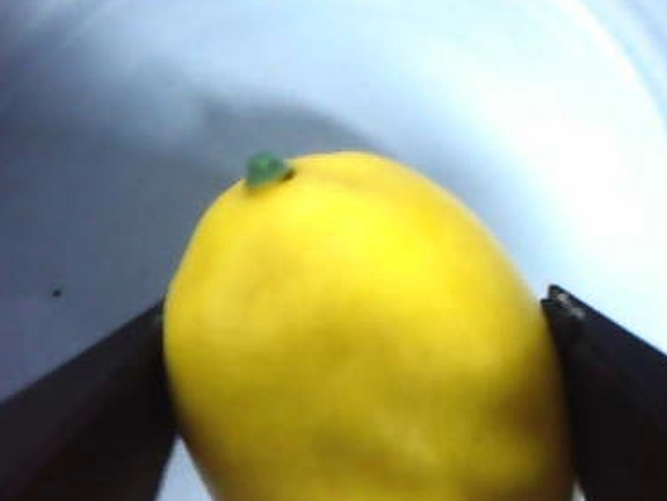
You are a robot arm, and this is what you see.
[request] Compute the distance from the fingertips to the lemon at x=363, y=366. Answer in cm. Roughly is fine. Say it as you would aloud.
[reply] three centimetres
